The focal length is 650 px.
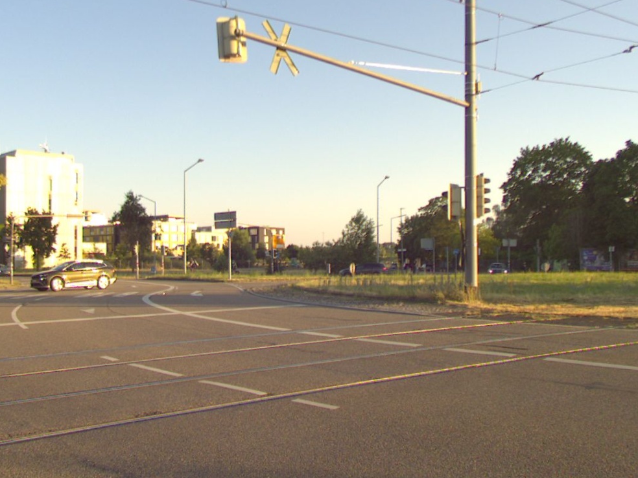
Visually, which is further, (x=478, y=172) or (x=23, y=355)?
(x=478, y=172)

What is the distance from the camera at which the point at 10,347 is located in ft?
34.1

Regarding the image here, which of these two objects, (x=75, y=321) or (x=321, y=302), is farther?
(x=321, y=302)

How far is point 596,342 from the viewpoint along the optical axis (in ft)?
35.0

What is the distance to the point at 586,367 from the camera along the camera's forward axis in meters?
8.53

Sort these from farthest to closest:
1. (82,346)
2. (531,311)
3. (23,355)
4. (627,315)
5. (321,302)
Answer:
(321,302) > (531,311) > (627,315) > (82,346) > (23,355)

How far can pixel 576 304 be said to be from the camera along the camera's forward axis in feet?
60.5

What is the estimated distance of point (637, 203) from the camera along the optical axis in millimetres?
84266

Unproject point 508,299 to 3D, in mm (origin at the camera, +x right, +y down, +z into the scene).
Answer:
(5238, 1662, 19102)

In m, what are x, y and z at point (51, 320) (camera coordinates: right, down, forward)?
(-6.64, 1.98, 15.33)

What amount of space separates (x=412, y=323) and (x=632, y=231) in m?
74.7

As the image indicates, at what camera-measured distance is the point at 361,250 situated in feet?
254

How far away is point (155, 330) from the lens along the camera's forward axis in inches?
506

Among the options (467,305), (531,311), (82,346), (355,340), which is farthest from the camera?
(467,305)

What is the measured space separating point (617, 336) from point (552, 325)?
6.49ft

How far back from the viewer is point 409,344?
10505mm

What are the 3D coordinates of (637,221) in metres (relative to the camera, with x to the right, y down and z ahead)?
(35.98, -1.85, 79.63)

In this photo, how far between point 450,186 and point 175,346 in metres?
10.2

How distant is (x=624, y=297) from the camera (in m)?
20.9

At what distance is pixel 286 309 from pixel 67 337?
730cm

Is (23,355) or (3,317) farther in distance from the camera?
(3,317)

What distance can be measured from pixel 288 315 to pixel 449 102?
7.04 metres

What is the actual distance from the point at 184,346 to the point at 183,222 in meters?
48.3
